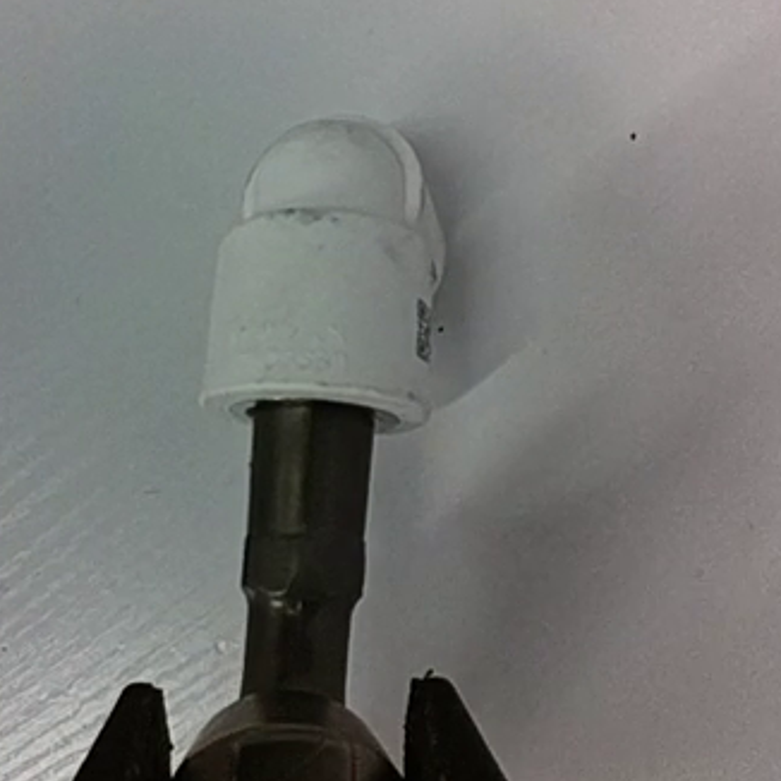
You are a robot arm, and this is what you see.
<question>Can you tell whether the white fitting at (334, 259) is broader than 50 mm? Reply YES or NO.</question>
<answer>NO.</answer>
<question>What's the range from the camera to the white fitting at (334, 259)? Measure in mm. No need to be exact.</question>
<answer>136 mm.</answer>
